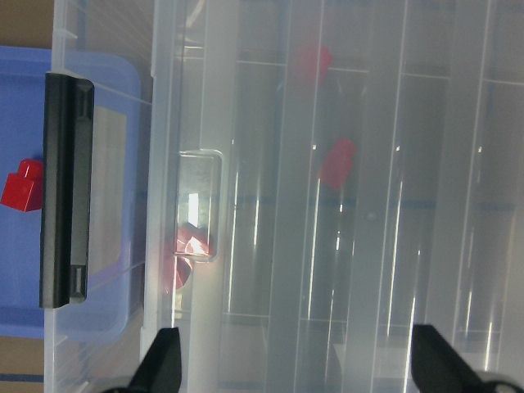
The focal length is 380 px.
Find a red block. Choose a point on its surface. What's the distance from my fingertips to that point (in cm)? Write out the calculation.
Where the fingertips would meet: pixel (293, 334), depth ≈ 16.0 cm
Red block: pixel (22, 196), depth ≈ 43.3 cm
Ahead = object depth - fingertip depth = 43.3 - 16.0 = 27.3 cm
Right of the fingertips ≈ -28.9 cm
Down from the fingertips ≈ -6.0 cm
Distance = sqrt(ahead^2 + right^2 + down^2) = sqrt(27.3^2 + (-28.9)^2 + (-6.0)^2) = 40.2 cm
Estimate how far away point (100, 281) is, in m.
0.35
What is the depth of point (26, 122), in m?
0.45
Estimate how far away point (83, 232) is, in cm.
30.0
